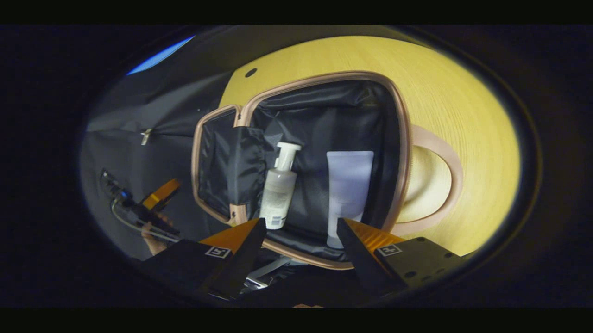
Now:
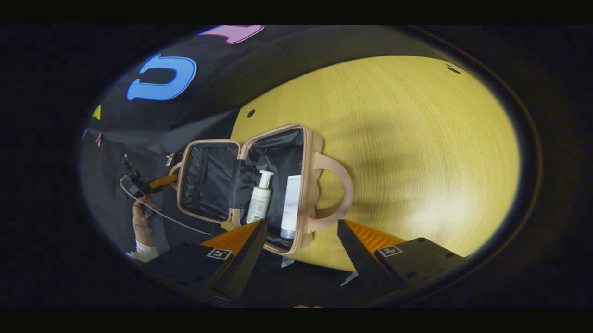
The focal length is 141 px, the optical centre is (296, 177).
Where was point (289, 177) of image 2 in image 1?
[330, 154]
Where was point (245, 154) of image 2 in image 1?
[247, 119]
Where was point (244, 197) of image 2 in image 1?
[250, 186]
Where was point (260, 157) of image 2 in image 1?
[270, 123]
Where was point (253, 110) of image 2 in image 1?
[254, 69]
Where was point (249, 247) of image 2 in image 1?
on the gripper
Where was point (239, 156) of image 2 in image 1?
[237, 122]
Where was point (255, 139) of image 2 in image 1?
[263, 97]
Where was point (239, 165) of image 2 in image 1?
[239, 136]
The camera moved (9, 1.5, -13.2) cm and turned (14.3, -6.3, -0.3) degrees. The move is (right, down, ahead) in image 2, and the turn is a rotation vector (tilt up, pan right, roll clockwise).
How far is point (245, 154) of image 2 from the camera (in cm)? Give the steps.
In image 1: (247, 119)
Lens distortion: too large to triangulate
Depth ≈ 38.7 cm
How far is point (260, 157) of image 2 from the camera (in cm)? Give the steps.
In image 1: (270, 123)
Lens distortion: too large to triangulate
Depth ≈ 40.5 cm
